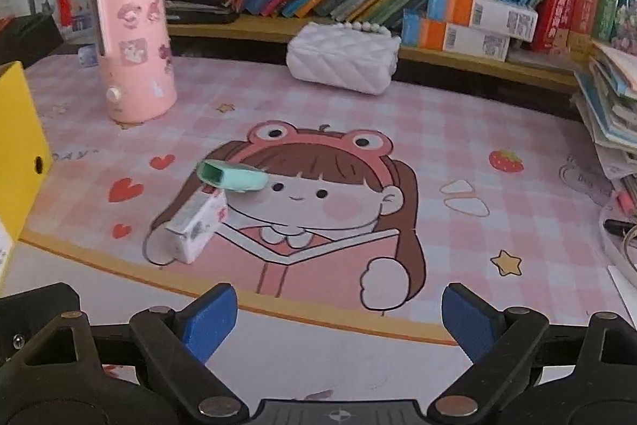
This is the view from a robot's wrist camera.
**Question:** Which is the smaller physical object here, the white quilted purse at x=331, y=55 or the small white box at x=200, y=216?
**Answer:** The small white box.

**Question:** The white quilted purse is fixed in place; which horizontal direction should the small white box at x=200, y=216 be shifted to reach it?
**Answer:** Right.

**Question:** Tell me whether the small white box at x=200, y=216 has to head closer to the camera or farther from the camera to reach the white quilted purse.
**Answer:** Farther.

